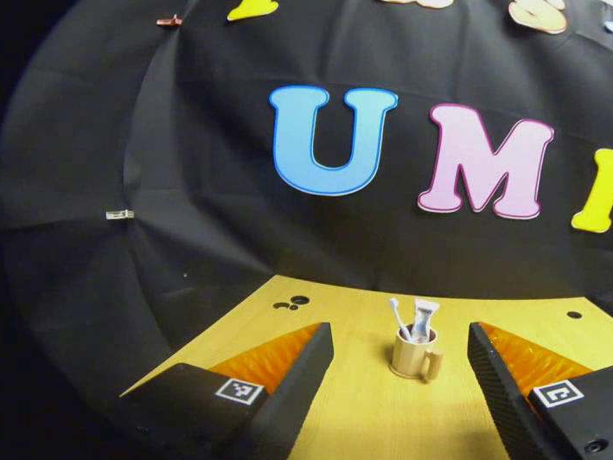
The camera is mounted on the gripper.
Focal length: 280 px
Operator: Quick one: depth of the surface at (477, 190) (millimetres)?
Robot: 605 millimetres
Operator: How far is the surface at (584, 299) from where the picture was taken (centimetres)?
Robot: 57 centimetres
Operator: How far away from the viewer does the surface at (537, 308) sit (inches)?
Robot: 24 inches
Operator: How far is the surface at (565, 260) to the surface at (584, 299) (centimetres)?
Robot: 24 centimetres
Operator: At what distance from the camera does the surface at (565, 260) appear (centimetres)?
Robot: 57 centimetres
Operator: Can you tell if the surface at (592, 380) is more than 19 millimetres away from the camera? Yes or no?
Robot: yes
